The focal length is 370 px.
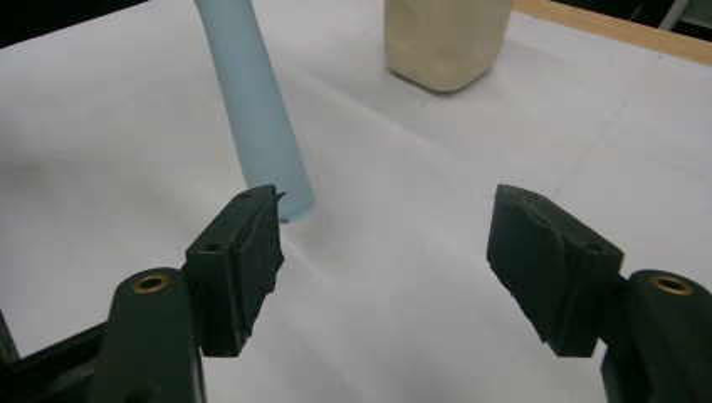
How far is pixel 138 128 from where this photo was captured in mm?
289

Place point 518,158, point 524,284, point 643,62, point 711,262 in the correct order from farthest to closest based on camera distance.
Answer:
1. point 643,62
2. point 518,158
3. point 711,262
4. point 524,284

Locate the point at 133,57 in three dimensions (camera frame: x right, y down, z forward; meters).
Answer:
(-0.222, -0.143, 0.362)

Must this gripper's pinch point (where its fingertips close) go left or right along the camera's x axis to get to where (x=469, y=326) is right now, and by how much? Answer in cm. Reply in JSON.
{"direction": "right", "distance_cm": 4.7}

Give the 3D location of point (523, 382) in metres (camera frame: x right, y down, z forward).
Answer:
(0.075, 0.081, 0.162)

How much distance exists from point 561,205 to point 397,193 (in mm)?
101

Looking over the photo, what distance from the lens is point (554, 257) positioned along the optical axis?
7.6 centimetres

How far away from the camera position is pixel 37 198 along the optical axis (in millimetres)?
245

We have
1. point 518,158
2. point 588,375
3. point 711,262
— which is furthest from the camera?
point 518,158

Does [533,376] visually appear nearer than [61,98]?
Yes

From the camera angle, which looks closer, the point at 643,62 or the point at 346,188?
the point at 346,188

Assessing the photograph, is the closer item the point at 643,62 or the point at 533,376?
the point at 533,376

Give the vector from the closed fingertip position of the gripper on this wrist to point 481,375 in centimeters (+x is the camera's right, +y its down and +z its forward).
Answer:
(4.8, 7.2, 5.2)

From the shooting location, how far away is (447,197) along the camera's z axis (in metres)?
0.232

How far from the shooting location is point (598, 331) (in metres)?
0.073

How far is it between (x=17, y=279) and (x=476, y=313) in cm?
25.4

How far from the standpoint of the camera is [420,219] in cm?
22.2

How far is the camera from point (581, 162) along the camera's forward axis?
246 millimetres

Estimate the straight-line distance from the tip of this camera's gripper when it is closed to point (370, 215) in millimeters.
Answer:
112

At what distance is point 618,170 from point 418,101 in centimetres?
14.8

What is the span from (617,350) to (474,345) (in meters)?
0.114

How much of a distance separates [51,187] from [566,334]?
313 millimetres

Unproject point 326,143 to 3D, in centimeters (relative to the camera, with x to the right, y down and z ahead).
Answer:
(-2.1, -4.2, 26.9)

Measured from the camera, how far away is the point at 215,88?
1.053 feet

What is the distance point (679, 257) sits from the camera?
0.197 m

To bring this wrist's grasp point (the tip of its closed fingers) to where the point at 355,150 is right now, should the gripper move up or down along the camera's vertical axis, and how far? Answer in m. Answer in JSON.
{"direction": "up", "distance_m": 0.043}

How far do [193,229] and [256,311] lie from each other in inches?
6.35
